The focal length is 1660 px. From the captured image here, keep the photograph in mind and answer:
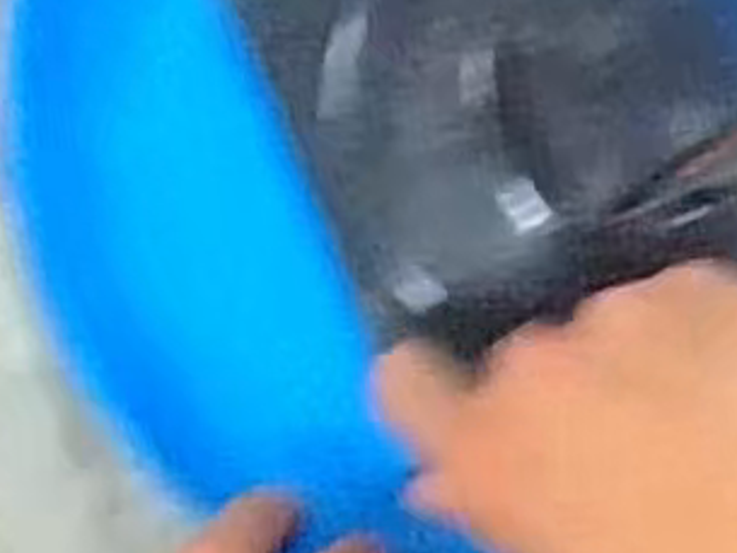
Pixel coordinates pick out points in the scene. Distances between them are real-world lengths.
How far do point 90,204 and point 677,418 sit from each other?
16.2 centimetres

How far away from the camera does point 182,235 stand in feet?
1.400

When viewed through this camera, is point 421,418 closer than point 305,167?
Yes

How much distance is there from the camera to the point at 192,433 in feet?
1.386

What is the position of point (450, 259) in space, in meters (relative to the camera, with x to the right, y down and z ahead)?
(0.021, -0.004, 0.426)

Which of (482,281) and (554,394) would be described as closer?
(554,394)

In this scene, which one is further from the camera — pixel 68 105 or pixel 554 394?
pixel 68 105

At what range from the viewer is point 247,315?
42.7 cm

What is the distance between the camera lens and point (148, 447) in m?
0.423

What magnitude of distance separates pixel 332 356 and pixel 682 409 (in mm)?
112

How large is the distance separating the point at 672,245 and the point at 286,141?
0.336ft

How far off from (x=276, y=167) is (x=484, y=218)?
5.3cm

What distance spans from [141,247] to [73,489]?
0.229 ft

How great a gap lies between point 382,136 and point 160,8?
6.2 cm

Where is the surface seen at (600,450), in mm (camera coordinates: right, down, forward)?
(49, 37, 351)

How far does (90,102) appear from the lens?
425 mm

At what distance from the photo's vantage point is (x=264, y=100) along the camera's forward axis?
429 mm

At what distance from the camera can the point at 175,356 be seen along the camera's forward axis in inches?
16.69

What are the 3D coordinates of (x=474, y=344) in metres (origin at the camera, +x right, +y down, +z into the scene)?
(0.024, 0.015, 0.381)

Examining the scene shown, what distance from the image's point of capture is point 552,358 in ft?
1.197

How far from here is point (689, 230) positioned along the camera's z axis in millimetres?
430
